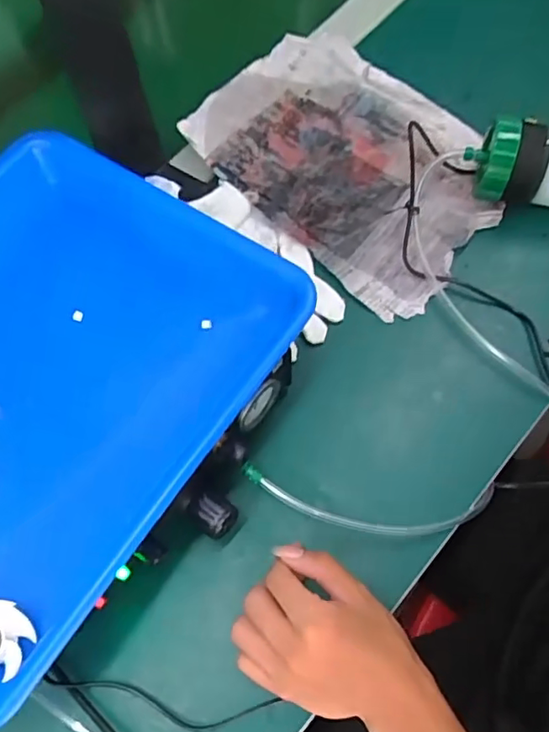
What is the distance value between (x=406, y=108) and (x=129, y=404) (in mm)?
386

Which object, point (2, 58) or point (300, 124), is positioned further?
point (2, 58)

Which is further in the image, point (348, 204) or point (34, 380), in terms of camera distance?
point (348, 204)

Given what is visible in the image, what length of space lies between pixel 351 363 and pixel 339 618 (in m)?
0.213

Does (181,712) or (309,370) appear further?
(309,370)

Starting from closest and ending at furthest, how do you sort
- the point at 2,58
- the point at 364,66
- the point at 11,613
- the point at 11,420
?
the point at 11,613 → the point at 11,420 → the point at 364,66 → the point at 2,58

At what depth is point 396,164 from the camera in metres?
0.543

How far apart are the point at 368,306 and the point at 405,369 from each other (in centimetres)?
6.2

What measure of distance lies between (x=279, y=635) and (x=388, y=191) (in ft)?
1.276

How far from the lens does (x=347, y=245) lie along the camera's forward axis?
0.506 m

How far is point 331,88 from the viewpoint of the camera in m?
0.593

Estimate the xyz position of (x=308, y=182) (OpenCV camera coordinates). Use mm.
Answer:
(32, -157, 545)

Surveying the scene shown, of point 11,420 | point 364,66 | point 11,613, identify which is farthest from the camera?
point 364,66

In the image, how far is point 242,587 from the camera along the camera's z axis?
14.91 inches

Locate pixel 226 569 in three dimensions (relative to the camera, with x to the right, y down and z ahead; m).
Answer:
(-0.034, 0.145, 0.384)

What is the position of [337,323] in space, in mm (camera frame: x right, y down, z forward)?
(52, -30, 475)

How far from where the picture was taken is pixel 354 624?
12.40 inches

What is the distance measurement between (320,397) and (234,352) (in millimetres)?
94

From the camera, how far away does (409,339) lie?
474mm

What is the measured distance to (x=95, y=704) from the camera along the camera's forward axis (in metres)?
0.338

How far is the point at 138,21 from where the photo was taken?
3.583ft

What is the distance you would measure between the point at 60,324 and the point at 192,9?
3.425 feet

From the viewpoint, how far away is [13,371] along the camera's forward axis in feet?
1.289
